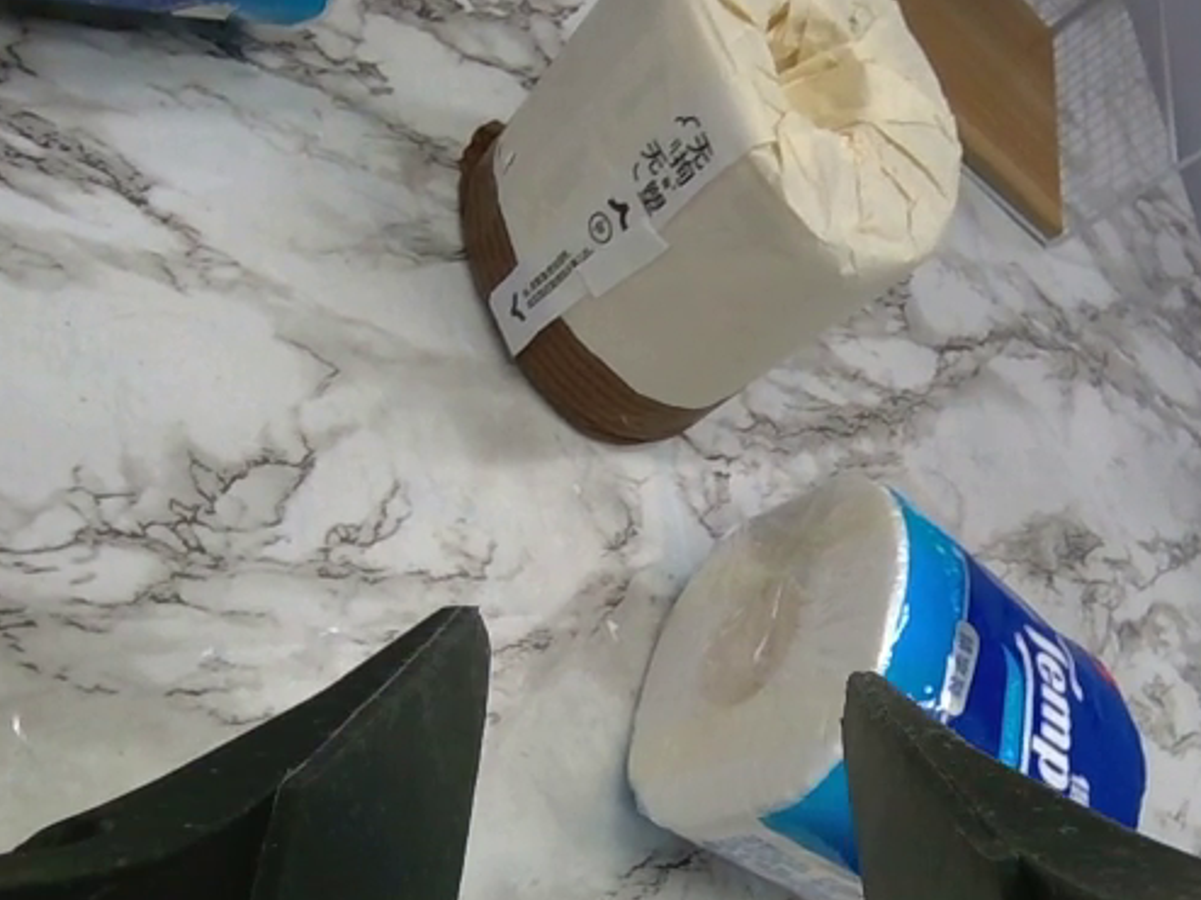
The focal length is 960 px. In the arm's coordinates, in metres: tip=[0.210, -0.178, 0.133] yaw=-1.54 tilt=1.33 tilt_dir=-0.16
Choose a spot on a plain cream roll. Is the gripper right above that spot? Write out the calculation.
Plain cream roll: pixel (825, 198)
Spot straight below the gripper: (377, 795)
Offset right in the image: about 0.050 m
Offset up in the image: about 0.133 m
Image right, in the arm's axes = (cos(yaw), sin(yaw)) = (cos(-1.54), sin(-1.54)) = (0.031, -1.000)
Image up, in the arm's axes = (-sin(yaw), cos(yaw)) = (1.000, 0.031)
Move = offset right * image right + offset up * image up = 0.050 * (0.031, -1.000) + 0.133 * (1.000, 0.031) = (0.135, -0.046) m
Target = tip + move = (0.210, -0.178) + (0.135, -0.046) = (0.345, -0.224) m
Distance to move = sqrt(0.135^2 + (-0.046)^2) = 0.143 m
Lined up (within 0.02 m)? 0.143 >= 0.02, so no
